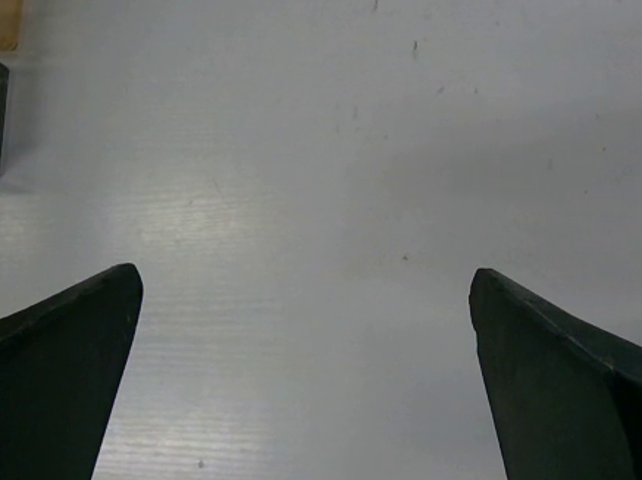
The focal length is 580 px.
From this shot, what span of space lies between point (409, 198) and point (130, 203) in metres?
0.16

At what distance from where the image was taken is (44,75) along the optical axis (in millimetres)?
354

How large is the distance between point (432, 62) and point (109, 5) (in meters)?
0.20

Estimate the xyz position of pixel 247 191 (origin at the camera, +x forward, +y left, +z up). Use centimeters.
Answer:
(33.7, 4.3, 2.9)

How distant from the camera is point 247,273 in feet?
1.09

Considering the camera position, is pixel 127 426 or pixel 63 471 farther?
pixel 127 426

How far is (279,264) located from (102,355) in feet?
0.67

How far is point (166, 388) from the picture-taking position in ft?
1.09

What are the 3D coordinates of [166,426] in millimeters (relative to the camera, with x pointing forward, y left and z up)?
(331, 87, -105)

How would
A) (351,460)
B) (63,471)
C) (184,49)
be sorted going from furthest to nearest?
(184,49) → (351,460) → (63,471)

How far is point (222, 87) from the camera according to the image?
0.34 m

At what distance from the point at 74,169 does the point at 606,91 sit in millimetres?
316

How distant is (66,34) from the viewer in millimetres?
355

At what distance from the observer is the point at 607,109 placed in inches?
12.67

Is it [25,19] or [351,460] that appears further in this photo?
[25,19]

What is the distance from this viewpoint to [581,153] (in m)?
0.32

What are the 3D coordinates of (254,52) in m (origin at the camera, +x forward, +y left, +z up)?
(0.343, 0.040, 0.114)

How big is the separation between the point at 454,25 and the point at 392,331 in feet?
0.59

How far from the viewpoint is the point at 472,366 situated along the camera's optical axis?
318 mm

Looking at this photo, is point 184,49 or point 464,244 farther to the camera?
point 184,49

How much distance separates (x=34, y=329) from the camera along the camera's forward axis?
0.329 feet

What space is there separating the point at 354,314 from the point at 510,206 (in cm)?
10.6

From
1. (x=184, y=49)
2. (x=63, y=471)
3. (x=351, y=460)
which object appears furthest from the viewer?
(x=184, y=49)
